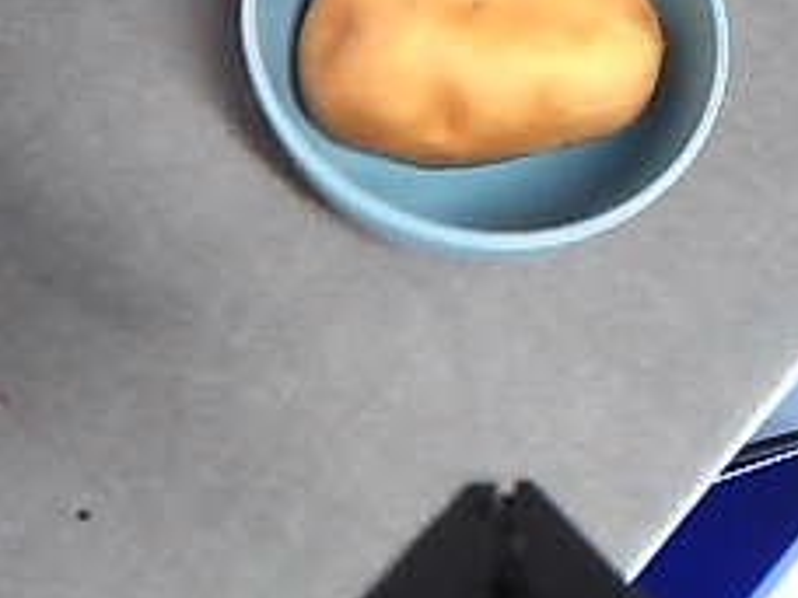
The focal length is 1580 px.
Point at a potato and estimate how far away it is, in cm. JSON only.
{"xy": [460, 40], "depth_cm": 38.9}
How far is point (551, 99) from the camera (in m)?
0.40
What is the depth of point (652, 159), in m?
0.41
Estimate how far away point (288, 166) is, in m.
0.43
